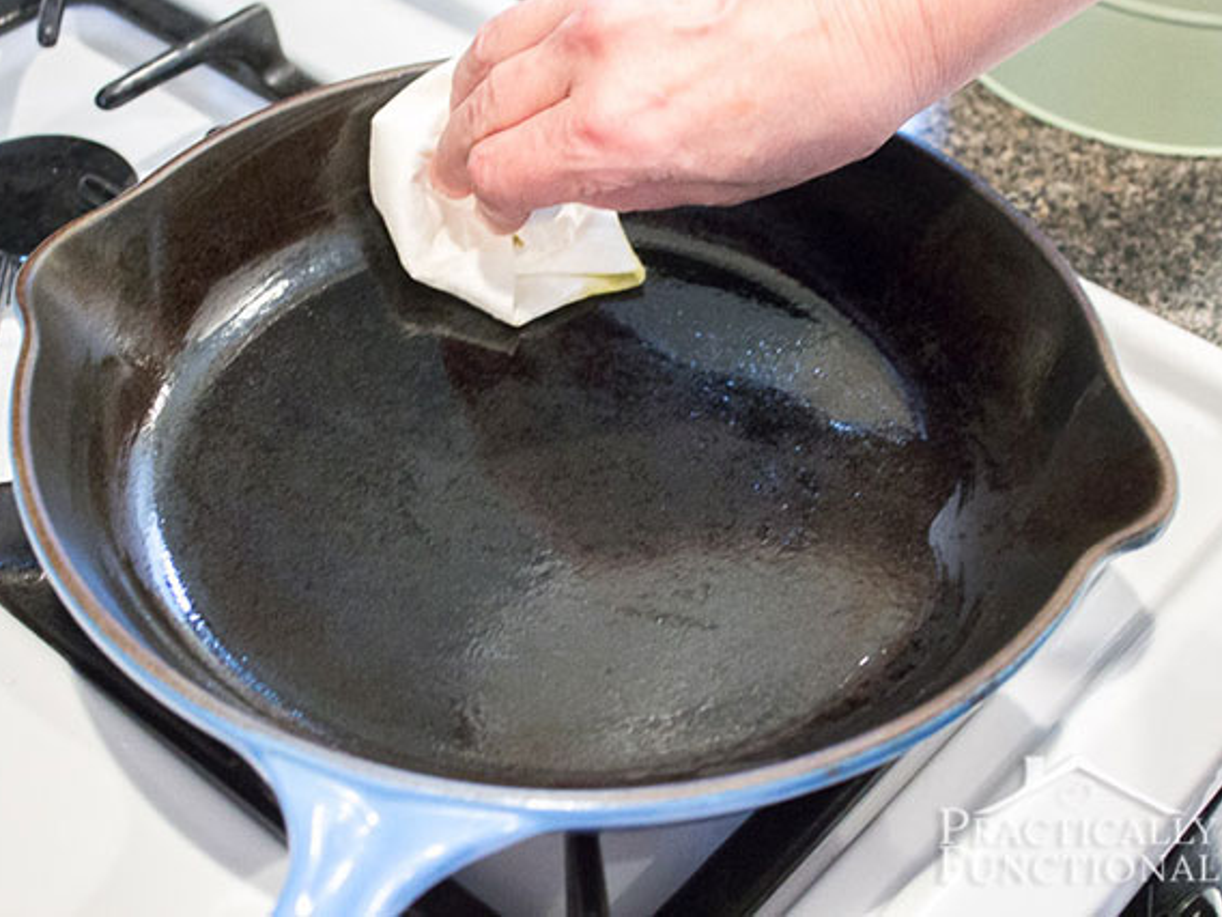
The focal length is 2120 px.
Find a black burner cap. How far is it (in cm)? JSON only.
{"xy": [22, 196], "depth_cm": 66.5}
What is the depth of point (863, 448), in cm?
60.5
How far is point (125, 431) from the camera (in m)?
0.60
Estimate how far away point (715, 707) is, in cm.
54.1
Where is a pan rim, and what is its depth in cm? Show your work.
Location: (562, 797)
Edges: (37, 556), (1147, 539)
Size in the image = √((1147 - 37)² + (556 - 539)²) = 1110 px
Physical size ≈ 24.6 cm
Depth = focal length × physical size / size in the image = 2120 × 24.6 / 1110 = 47.0 cm
